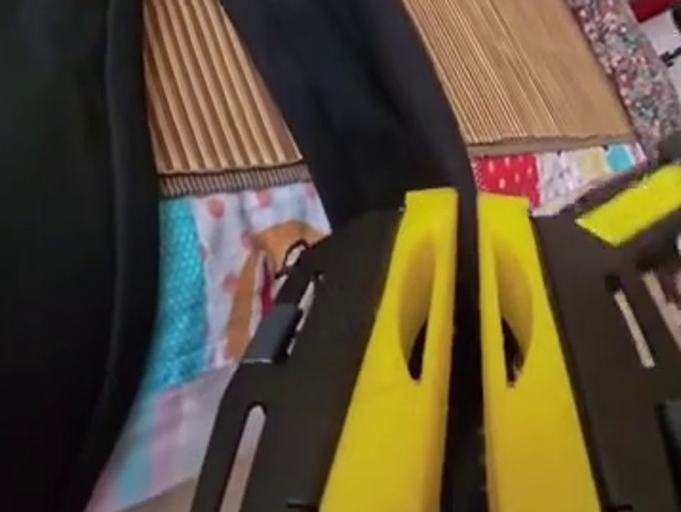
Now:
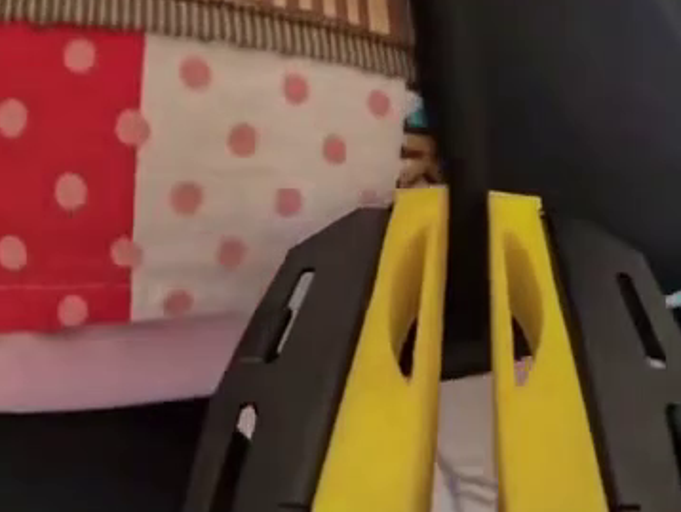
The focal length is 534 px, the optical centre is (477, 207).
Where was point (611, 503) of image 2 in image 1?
on the gripper
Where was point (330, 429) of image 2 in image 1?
on the gripper
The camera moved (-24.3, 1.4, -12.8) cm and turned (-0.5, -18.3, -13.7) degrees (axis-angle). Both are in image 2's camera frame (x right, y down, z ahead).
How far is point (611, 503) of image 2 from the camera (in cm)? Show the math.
Match in image 1: it moves with the camera, so can't triangulate
Depth ≈ 6.4 cm
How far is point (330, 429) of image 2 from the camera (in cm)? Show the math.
Match in image 1: it moves with the camera, so can't triangulate
Depth ≈ 7.2 cm
